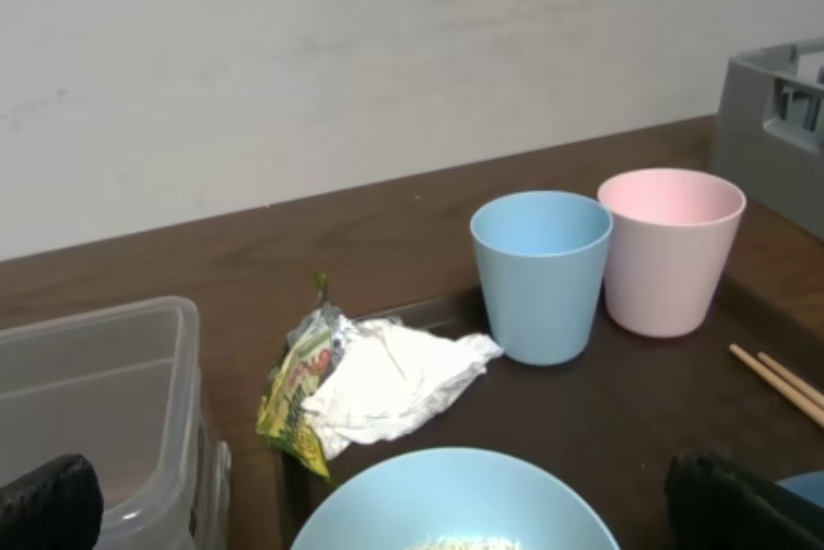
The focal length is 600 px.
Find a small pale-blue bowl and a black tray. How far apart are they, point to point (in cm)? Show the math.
Small pale-blue bowl: at (437, 493), depth ≈ 24.8 cm
Black tray: at (654, 399), depth ≈ 32.3 cm
Offset across the image ≈ 12.5 cm
Depth offset = 32.3 - 24.8 = 7.5 cm
Distance = √(offset across the image² + depth offset²) = √(12.5² + 7.5²) = 14.6 cm
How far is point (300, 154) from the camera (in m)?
0.596
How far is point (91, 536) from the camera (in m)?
0.094
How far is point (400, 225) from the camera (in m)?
0.538
